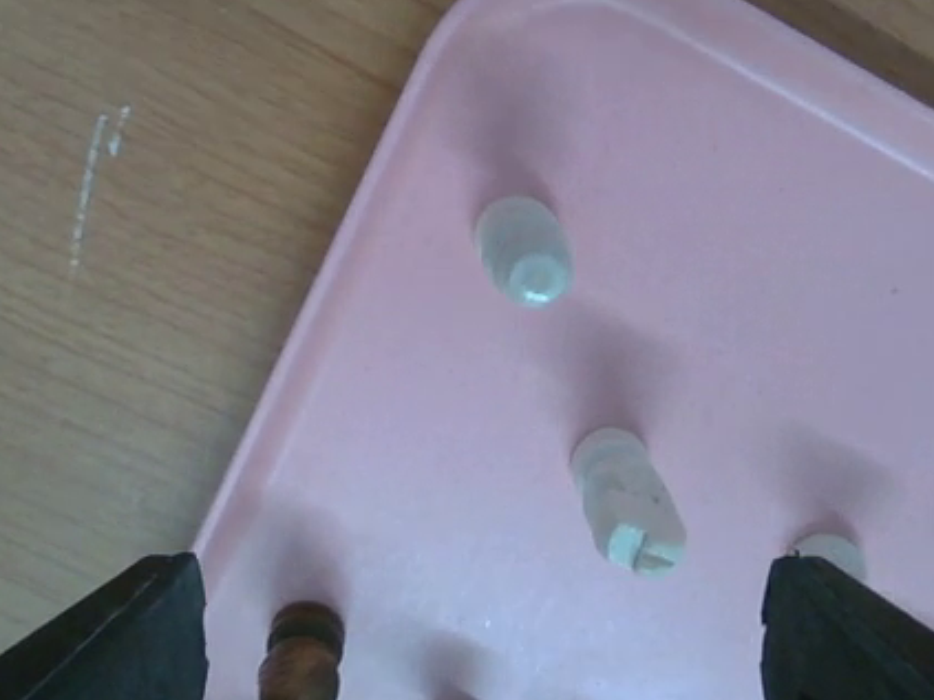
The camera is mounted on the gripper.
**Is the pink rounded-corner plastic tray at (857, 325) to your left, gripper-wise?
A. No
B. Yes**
A

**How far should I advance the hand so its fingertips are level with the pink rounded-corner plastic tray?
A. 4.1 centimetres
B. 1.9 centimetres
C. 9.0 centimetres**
C

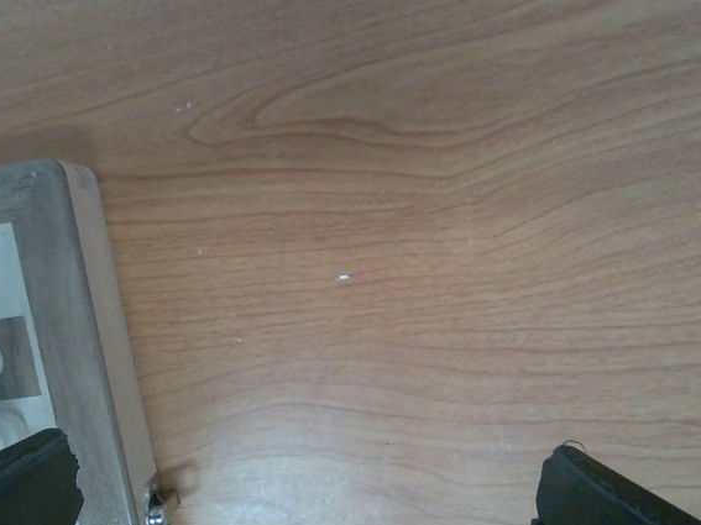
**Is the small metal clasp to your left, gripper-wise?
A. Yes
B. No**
A

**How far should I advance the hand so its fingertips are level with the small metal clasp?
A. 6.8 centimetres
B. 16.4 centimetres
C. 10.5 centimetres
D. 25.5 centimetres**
A

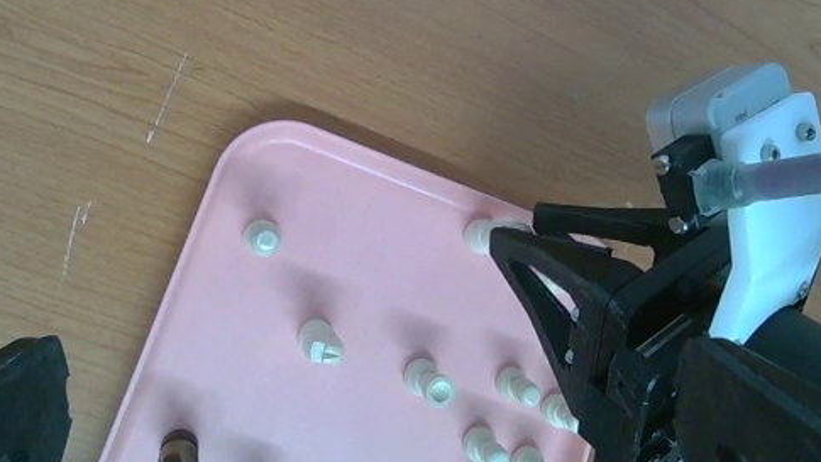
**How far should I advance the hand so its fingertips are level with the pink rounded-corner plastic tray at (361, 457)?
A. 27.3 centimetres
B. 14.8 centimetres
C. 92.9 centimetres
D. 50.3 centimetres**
B

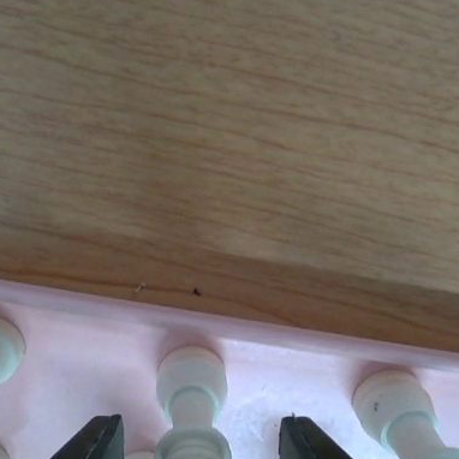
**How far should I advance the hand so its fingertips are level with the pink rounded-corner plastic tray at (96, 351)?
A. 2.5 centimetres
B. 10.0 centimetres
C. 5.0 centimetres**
A

